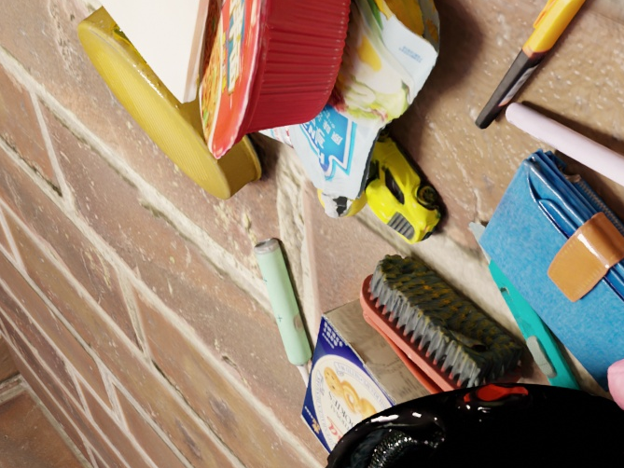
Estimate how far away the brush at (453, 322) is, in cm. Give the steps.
Edge pixels: (378, 261), (515, 374)
True size across the view ≈ 13.6 cm
Size in the image = √((515 − 378)² + (374 − 261)²) = 178 px
Focal length ≈ 860 px
Distance from the camera = focal length × true size / size in the image = 860 × 13.6 / 178 = 65.7 cm
